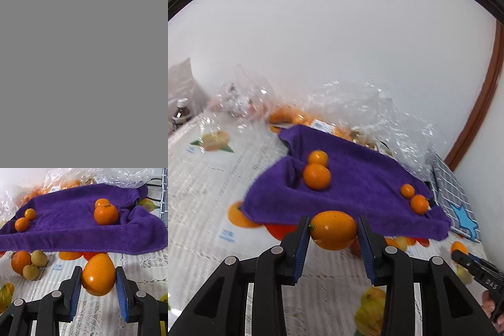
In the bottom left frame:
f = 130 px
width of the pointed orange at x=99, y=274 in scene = 3.0 centimetres
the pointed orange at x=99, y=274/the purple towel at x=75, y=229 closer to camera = the pointed orange
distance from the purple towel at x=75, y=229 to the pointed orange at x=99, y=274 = 10.2 centimetres
